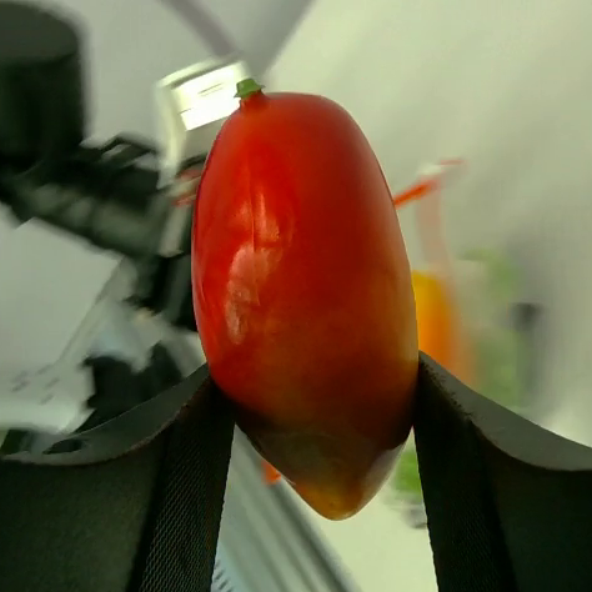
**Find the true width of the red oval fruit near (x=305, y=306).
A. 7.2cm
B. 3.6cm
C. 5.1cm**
C

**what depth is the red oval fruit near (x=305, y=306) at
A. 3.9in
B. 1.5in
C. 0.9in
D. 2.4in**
A

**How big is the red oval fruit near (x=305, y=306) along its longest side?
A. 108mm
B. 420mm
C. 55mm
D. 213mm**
A

